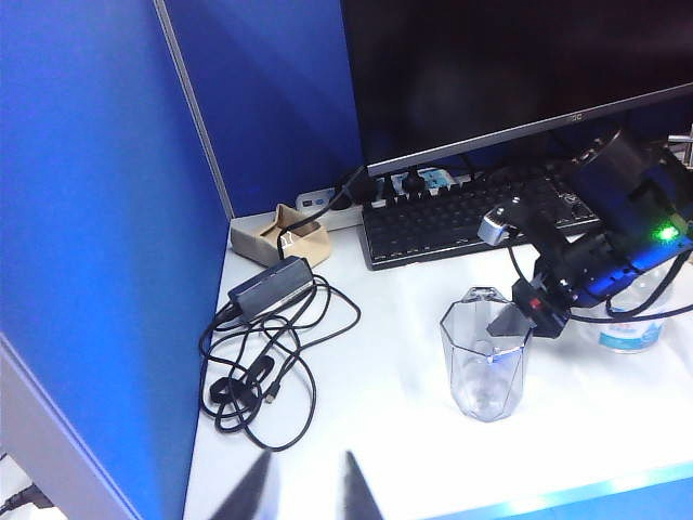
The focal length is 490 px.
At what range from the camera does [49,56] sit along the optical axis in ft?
1.189

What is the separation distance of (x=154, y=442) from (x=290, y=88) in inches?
22.01

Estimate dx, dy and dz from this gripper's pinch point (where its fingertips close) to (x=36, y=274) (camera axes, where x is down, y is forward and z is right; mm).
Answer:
(-30, 205, -185)

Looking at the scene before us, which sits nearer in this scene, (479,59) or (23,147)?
(23,147)

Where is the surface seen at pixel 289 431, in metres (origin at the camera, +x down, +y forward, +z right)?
(0.177, 0.512, -0.069)

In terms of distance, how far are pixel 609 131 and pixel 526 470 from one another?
298 mm

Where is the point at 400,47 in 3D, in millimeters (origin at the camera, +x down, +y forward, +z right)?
(-255, 588, 53)

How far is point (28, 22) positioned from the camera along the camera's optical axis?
34.1 centimetres

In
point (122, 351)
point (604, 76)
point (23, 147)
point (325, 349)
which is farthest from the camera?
point (604, 76)

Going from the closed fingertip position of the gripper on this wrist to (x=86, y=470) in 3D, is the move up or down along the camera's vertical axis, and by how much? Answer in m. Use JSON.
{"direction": "down", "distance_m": 0.100}

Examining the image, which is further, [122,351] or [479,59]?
[479,59]

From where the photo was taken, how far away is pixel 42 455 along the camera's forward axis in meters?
0.307

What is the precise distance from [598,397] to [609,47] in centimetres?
46.9

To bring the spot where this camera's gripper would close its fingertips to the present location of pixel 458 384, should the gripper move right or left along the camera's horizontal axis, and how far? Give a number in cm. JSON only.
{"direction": "right", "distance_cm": 10.8}

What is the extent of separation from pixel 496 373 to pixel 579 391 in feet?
0.400

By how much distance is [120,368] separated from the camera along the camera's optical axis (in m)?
0.388

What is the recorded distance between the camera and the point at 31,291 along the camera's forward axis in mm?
293

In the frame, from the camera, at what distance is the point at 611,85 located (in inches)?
27.42

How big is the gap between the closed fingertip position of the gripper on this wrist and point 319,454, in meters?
0.420

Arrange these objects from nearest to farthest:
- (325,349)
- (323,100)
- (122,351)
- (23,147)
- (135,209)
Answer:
(23,147) → (122,351) → (135,209) → (325,349) → (323,100)

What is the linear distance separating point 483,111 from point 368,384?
1.281ft

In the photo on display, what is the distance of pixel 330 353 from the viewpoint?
0.594 meters

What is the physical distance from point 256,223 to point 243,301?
0.273m

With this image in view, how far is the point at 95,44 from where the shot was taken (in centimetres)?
45.0

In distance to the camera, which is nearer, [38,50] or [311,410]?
[38,50]

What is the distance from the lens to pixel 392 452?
47.6 centimetres

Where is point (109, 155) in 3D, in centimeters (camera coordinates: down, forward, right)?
(-9.4, 43.8, -21.8)
